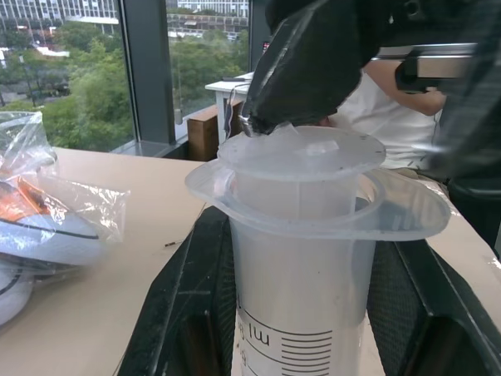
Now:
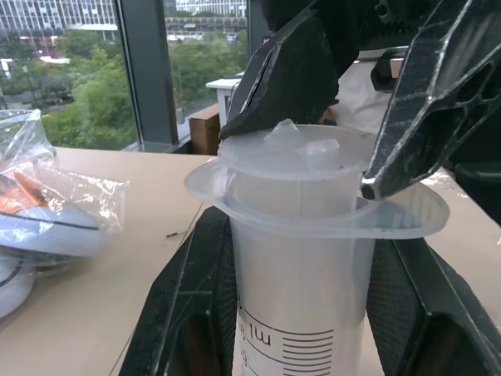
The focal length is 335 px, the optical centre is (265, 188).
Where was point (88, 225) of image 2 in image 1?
[89, 234]
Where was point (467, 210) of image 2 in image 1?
[459, 229]
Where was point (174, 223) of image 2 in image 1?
[172, 232]
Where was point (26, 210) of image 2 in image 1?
[27, 218]
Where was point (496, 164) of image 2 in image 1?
[488, 179]
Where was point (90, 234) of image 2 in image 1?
[91, 243]
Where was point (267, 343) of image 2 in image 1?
moved
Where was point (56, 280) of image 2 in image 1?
[54, 288]
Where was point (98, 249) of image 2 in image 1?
[97, 258]
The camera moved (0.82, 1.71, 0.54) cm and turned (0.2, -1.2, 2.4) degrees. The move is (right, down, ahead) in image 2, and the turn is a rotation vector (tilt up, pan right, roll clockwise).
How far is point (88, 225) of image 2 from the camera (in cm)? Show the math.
Match in image 1: (89, 234)
Lens distortion: small
With the camera's turn undone = (89, 234) rotated by (-0.2, 1.2, -2.4) degrees = (100, 242)
Disparity in y = 242 - 225 = 17 px
Pixels from centre = 242 - 188 = 54 px
Depth = (focal length * move down - pixels from centre * move ahead) / disparity = (335 * 1.71 - 54 * 0.54) / 17 = (572.85 - 29.16) / 17 = 543.69 / 17 = 32.0 cm
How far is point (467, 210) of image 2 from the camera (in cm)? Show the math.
Match in image 1: (459, 229)
Lens distortion: small
With the camera's turn undone = (459, 229) rotated by (-0.2, 1.2, -2.4) degrees = (470, 222)
Disparity in y = 222 - 210 = 12 px
Pixels from centre = 222 - 188 = 34 px
Depth = (focal length * move down - pixels from centre * move ahead) / disparity = (335 * 1.71 - 34 * 0.54) / 12 = (572.85 - 18.36) / 12 = 554.49 / 12 = 46.2 cm
